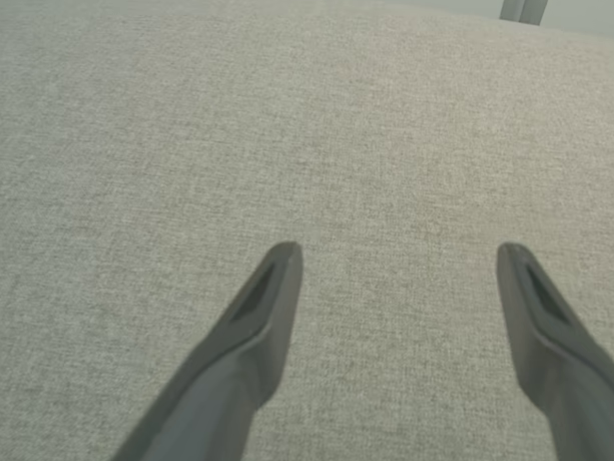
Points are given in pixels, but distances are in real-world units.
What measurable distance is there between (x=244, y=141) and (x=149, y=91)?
0.066 metres

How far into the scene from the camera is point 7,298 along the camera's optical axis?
184mm

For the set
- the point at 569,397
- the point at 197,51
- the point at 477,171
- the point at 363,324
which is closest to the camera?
the point at 569,397

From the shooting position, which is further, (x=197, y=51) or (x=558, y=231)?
(x=197, y=51)

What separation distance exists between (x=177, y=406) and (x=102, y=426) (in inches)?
3.91

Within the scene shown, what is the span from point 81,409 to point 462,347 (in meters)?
0.125

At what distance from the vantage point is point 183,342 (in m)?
0.173

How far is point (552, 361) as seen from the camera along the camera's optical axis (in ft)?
0.253

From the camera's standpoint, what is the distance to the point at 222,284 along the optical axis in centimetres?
18.8

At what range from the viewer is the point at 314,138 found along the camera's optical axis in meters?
0.247

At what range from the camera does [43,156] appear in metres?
0.233

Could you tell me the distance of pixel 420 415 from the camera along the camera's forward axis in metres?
0.156

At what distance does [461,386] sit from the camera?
16.1 cm

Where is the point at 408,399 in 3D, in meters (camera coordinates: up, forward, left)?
(-0.056, 0.159, -0.033)

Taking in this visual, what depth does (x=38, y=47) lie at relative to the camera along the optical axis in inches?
11.78

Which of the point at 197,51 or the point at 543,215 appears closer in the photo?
the point at 543,215

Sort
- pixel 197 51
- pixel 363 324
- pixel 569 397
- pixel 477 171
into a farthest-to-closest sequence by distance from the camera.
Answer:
1. pixel 197 51
2. pixel 477 171
3. pixel 363 324
4. pixel 569 397

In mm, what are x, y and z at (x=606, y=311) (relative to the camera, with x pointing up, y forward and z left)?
(-32, 179, -118)

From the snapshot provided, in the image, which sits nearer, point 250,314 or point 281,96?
point 250,314

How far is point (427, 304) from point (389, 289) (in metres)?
0.016

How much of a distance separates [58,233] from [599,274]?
0.715 feet

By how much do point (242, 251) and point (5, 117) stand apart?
0.142m

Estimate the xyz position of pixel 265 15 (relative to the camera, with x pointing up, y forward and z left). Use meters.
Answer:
(0.149, 0.348, 0.028)
